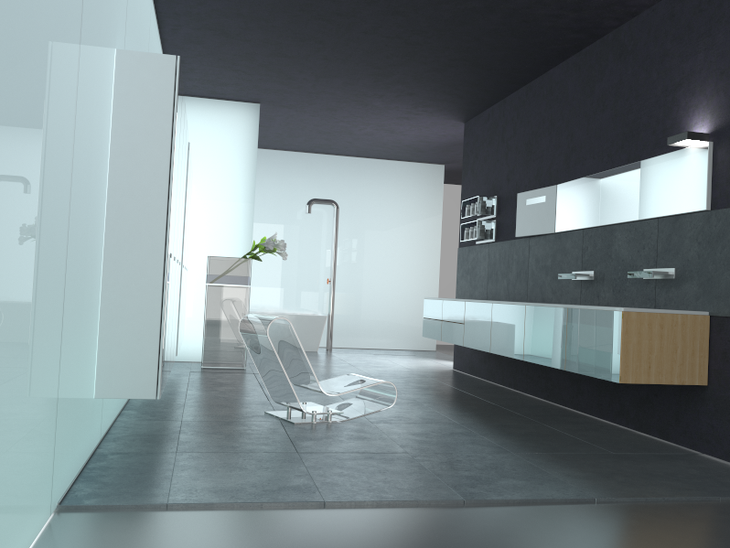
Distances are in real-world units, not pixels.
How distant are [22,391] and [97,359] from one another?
2.14 m

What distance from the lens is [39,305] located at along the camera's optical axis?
3304mm

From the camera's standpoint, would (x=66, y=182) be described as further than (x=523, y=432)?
No

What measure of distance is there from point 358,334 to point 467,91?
6.72m

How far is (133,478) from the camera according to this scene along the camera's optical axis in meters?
4.61

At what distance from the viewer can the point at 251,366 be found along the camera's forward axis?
37.5ft

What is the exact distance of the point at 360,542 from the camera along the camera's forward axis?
12.0 feet

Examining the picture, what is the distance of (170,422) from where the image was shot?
6.53 meters

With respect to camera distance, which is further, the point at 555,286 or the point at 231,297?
the point at 231,297

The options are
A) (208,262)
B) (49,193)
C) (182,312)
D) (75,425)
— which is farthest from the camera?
(208,262)

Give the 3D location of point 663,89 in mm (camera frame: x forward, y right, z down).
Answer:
(6870, 2575, -1594)

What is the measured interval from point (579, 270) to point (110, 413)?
4.72 metres

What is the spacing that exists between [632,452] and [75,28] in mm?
4730

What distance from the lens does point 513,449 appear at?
5951 mm

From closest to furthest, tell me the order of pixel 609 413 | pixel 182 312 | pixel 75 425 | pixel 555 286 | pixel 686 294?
pixel 75 425 < pixel 686 294 < pixel 609 413 < pixel 555 286 < pixel 182 312

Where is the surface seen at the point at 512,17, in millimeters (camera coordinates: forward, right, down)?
(7653, 1408, -2442)

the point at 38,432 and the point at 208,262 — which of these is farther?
the point at 208,262

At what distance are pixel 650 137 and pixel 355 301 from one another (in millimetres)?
9499

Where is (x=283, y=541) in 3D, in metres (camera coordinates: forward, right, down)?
(3.64, -0.36, 1.19)

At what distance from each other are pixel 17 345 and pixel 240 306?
803 cm

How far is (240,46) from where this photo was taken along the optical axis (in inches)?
359

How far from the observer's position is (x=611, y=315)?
6067 millimetres

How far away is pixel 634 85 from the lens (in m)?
7.37
